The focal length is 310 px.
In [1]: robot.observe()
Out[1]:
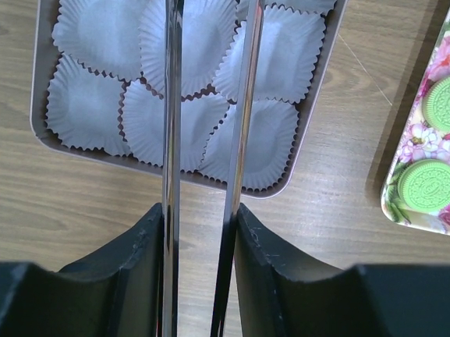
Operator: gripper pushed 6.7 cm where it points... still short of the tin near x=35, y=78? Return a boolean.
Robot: True
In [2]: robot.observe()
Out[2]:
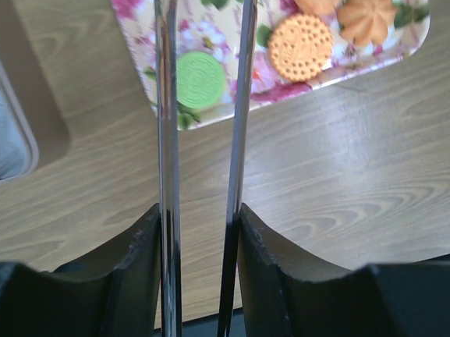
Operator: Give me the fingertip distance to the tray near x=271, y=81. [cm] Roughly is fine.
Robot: ~15 cm
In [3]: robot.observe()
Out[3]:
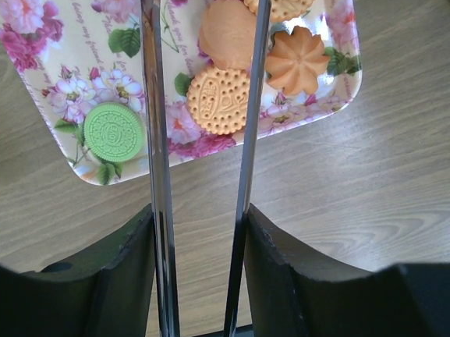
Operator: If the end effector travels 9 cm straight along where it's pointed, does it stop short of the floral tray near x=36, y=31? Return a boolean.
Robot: True
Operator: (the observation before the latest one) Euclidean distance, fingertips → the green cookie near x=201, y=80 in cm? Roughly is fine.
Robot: ~13 cm
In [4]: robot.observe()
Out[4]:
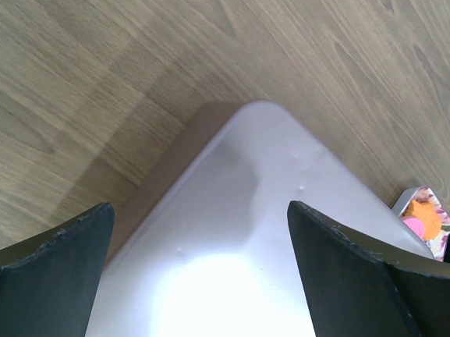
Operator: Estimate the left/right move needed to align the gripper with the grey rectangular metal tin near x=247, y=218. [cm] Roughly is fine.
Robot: 3 cm to the right
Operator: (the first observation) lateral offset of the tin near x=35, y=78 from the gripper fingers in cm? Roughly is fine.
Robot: 11 cm to the left
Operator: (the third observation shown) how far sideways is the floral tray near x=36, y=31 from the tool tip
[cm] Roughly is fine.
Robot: 11 cm to the left
